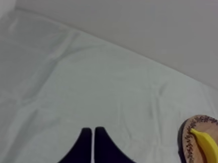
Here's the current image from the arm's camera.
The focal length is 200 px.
Which object has the greater depth, the point at (61, 105) or the point at (26, 150)?
A. the point at (26, 150)
B. the point at (61, 105)
-> B
Is the point at (82, 74) set back farther from the camera than the point at (10, 68)?
A. No
B. Yes
-> B
Is the banana seen at (209, 151) out past 0.8 m from the camera?
A. No
B. Yes
-> A
farther from camera: the point at (57, 45) than the point at (26, 93)?
A. No
B. Yes
-> B
How far apart are the point at (26, 93) and the point at (61, 105) in real space, point to point?
A. 0.052 m
B. 0.073 m
-> B
I'd like the distance from the camera to the point at (205, 141).
A. 0.150 m
B. 0.241 m
C. 0.388 m
-> C
